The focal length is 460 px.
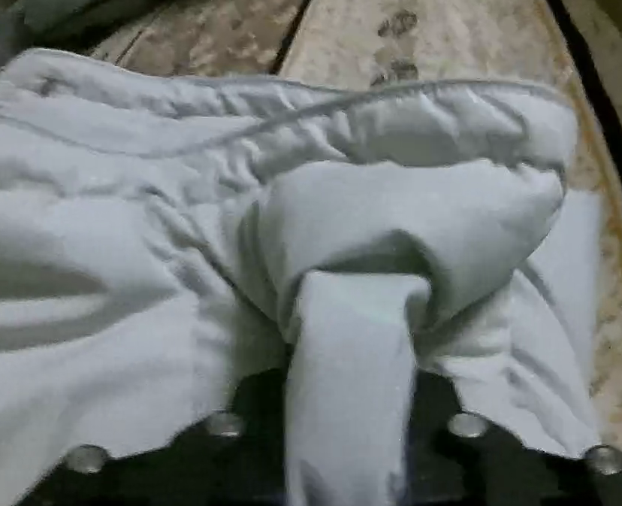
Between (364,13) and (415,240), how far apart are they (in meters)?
0.40

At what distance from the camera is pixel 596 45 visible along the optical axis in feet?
0.89

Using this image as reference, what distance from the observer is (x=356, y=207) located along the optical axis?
12.4cm

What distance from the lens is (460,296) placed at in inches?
4.87

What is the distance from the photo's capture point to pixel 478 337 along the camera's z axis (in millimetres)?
135

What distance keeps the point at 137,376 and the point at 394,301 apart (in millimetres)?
95

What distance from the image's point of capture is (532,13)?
0.33 metres

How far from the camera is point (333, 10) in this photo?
0.46m

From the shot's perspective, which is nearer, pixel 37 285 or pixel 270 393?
pixel 270 393

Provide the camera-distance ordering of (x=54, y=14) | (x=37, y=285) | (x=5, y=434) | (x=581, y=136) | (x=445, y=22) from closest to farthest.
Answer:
(x=5, y=434) → (x=37, y=285) → (x=581, y=136) → (x=445, y=22) → (x=54, y=14)

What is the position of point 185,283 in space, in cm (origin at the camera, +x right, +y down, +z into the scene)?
(-4.8, 1.2, 17.3)

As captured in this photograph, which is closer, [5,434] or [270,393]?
[270,393]

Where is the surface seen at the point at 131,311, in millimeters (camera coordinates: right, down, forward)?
(-67, 22, 163)

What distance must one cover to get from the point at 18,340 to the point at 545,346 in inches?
7.24

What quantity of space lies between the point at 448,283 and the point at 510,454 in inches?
2.20

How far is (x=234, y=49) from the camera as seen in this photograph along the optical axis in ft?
1.69

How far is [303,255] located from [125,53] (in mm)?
861

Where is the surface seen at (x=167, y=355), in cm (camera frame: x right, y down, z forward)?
(-5.1, 3.6, 15.5)

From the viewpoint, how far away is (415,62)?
0.35 meters

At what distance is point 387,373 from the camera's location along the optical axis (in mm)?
92

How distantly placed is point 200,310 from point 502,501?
129 millimetres

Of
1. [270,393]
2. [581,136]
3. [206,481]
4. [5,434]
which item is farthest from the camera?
[581,136]
